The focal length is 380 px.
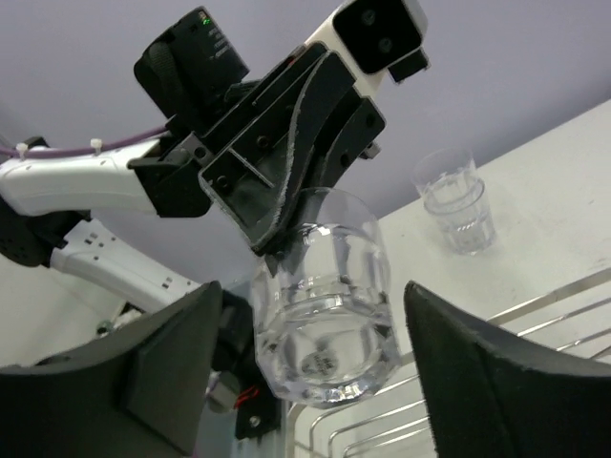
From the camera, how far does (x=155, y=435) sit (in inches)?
3.52

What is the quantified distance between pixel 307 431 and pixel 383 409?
104 millimetres

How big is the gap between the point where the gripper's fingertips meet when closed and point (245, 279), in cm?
70.4

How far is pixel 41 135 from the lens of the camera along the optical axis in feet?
2.166

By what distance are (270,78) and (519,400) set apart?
0.197 metres

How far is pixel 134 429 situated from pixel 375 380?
7.4 centimetres

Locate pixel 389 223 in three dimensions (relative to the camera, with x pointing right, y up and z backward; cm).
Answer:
(14.5, 2.1, -70.8)

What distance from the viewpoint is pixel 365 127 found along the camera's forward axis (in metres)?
0.215

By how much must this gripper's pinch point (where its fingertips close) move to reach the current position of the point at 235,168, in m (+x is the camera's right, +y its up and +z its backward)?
(-0.035, 0.049, -0.027)

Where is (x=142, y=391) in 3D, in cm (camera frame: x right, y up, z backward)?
(-3.8, -3.5, -8.3)

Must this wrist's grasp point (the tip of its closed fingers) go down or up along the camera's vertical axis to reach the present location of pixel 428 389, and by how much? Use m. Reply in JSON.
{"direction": "down", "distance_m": 0.032}

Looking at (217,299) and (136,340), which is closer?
(136,340)

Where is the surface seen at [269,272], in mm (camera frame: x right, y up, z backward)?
(-16, -14, -138)

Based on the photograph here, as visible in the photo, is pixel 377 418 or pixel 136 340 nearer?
pixel 136 340

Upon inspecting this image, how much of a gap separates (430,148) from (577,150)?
0.760 feet

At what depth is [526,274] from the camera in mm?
472

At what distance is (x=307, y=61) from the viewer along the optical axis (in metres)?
0.196

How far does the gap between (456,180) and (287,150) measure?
1.217ft

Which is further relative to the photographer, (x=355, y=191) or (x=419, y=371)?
(x=355, y=191)

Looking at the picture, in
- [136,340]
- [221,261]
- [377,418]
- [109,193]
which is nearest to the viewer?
[136,340]

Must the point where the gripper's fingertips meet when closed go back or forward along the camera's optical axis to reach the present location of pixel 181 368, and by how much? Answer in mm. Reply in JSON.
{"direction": "back", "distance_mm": 42}

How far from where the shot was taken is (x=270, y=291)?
131 mm

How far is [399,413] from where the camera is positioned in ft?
1.401

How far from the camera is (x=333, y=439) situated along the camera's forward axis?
448 millimetres

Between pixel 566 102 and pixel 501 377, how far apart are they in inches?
30.61

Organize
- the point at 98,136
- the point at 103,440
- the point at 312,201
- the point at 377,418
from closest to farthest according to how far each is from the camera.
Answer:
the point at 103,440, the point at 312,201, the point at 377,418, the point at 98,136

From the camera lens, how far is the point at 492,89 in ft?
2.132
